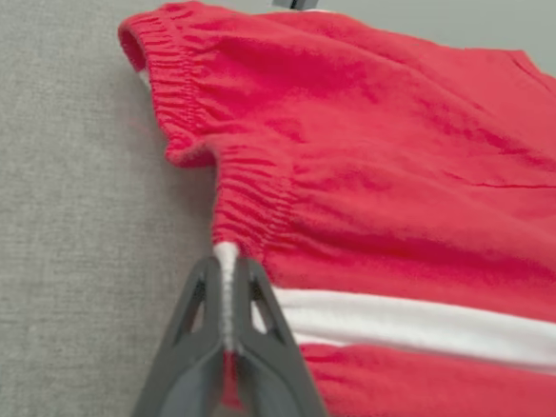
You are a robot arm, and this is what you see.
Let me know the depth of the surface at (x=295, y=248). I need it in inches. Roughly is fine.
6
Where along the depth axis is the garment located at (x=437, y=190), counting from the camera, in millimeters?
180
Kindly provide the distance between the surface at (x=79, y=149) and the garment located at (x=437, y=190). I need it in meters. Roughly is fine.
0.14
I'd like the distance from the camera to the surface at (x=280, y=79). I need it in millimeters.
222
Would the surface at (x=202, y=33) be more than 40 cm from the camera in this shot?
no
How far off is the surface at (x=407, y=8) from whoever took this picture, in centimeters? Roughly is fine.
77
